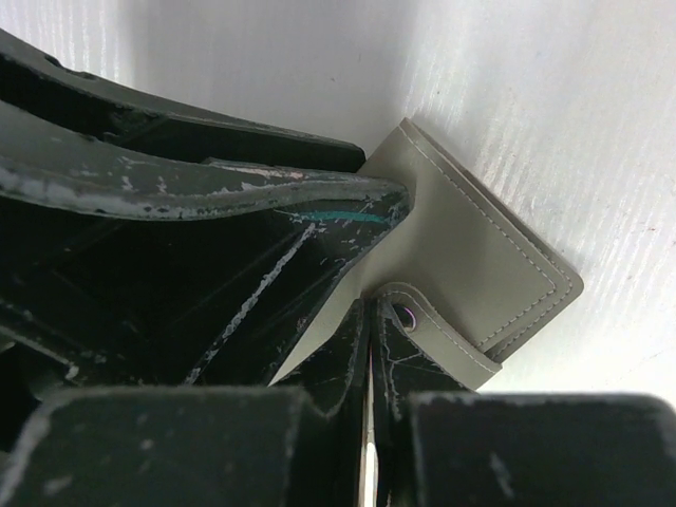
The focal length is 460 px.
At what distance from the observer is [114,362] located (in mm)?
77

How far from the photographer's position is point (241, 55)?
0.140 m

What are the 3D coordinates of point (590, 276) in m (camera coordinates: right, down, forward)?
(0.085, 0.008, 0.146)

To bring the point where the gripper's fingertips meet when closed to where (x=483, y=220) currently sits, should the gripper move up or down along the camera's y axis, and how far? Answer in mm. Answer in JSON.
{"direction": "up", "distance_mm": 28}

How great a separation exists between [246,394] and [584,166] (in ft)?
0.441

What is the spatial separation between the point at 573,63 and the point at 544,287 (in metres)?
0.066

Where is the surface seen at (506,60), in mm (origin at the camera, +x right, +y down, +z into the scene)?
(48, -55, 127)

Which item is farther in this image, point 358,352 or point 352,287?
point 352,287

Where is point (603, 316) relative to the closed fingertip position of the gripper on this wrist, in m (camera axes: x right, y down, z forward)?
(0.082, 0.005, 0.002)

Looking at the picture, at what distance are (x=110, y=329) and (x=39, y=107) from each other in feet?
0.139

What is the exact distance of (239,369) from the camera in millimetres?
111

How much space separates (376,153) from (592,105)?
0.065 m

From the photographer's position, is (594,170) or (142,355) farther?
(594,170)

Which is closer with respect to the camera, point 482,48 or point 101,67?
point 482,48

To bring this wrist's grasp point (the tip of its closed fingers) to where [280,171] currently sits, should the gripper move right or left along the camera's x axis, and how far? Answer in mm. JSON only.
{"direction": "left", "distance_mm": 22}

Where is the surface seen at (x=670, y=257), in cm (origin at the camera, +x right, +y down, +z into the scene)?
(10.8, 0.1, 13.9)

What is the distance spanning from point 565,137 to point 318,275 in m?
0.085

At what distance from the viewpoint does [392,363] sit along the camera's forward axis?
0.291ft

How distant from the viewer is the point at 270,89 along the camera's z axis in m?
0.142

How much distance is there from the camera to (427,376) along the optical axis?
0.082 meters

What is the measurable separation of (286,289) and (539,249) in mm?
82

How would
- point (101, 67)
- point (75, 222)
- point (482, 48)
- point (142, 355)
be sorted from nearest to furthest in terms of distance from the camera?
point (75, 222), point (142, 355), point (482, 48), point (101, 67)

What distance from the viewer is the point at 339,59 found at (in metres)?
0.135

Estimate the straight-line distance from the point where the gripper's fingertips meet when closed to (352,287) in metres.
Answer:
0.011

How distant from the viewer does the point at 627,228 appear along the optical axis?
0.138 meters

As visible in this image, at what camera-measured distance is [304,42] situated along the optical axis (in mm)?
135

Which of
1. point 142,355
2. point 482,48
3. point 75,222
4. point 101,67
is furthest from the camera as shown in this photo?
point 101,67
